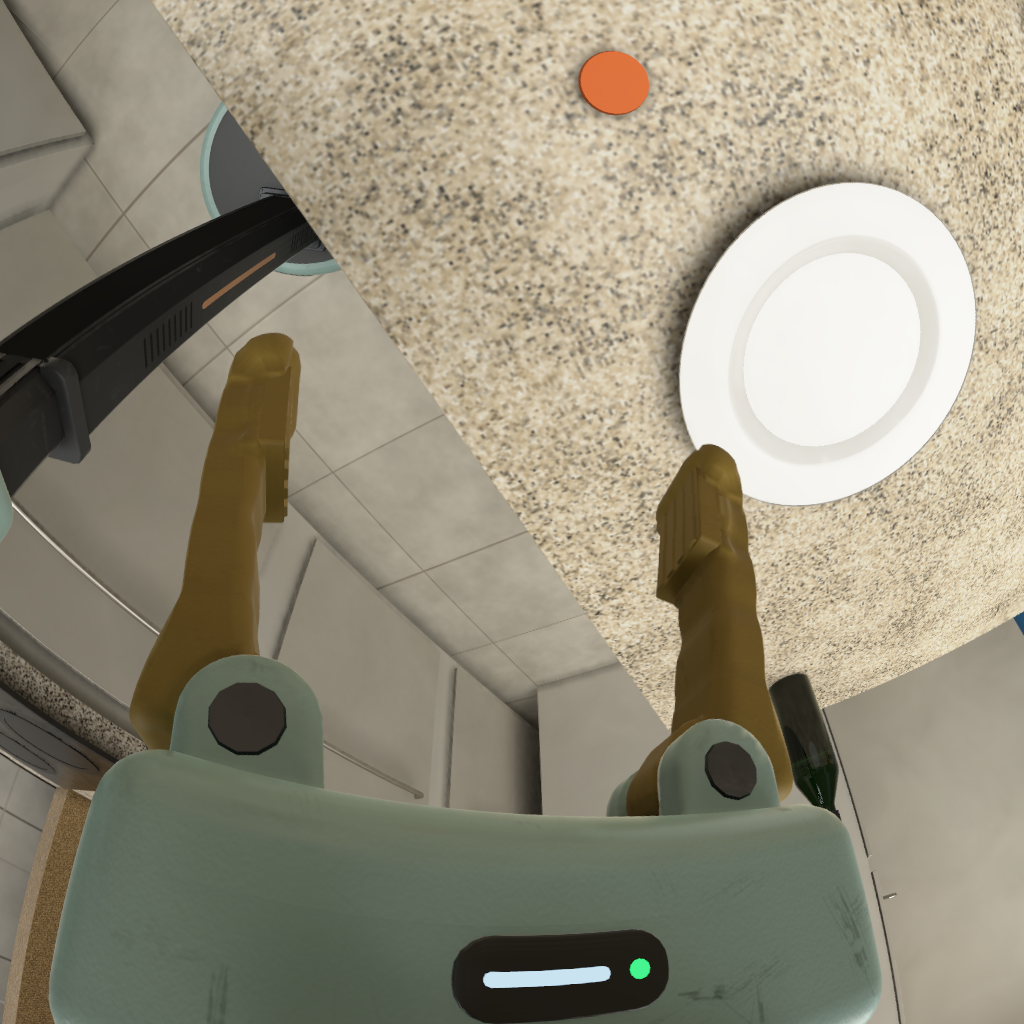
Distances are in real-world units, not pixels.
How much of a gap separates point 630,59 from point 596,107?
0.124ft

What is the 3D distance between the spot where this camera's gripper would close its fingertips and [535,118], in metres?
0.241

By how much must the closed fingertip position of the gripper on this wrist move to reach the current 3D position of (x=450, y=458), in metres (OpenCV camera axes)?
(-0.156, -0.119, 1.231)

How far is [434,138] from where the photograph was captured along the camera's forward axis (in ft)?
0.842

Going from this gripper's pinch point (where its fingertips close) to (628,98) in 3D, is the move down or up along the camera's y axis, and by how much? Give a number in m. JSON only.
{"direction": "up", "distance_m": 0.217}

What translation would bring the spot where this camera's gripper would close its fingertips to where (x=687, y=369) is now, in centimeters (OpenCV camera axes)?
(12.6, -7.8, 20.7)

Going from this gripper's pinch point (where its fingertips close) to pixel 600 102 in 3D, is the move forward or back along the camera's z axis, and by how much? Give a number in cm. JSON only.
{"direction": "forward", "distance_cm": 10.2}

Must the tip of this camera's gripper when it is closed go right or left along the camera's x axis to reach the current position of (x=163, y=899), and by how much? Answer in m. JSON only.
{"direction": "left", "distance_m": 0.022}

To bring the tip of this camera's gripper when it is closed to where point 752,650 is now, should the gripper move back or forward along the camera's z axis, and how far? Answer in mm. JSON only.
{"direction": "back", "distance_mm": 47}

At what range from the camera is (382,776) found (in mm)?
1185

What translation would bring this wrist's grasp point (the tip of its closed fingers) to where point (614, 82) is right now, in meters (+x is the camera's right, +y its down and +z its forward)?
(0.063, -0.224, 0.093)

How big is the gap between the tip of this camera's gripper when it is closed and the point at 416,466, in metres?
1.275

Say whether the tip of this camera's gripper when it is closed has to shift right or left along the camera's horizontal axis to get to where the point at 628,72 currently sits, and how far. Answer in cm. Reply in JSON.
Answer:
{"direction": "right", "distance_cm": 7.1}

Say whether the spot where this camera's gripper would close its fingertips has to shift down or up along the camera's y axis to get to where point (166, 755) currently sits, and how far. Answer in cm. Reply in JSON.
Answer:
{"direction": "down", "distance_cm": 4.3}

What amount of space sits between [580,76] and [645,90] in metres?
0.038

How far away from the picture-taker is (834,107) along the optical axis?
0.224 meters

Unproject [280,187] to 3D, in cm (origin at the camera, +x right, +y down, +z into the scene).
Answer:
(-39.9, -55.9, 72.7)

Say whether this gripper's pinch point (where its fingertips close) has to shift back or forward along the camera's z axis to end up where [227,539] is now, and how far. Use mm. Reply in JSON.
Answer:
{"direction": "back", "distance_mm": 63}

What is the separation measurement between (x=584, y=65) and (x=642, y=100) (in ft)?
0.129

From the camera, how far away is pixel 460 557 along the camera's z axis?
1.611 meters
